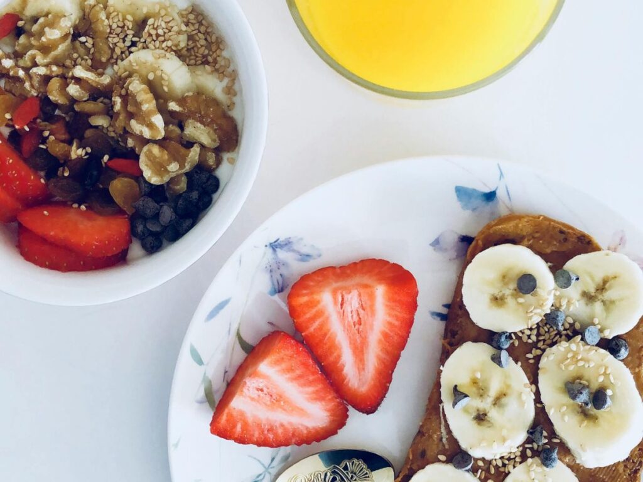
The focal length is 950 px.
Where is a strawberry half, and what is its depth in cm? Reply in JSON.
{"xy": [356, 325], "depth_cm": 27.0}
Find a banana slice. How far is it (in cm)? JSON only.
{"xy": [486, 401], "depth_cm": 26.5}
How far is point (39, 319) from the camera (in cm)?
27.5
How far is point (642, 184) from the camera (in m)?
0.278
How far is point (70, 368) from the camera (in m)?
0.275
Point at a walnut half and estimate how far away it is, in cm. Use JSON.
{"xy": [137, 110], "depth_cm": 24.3}
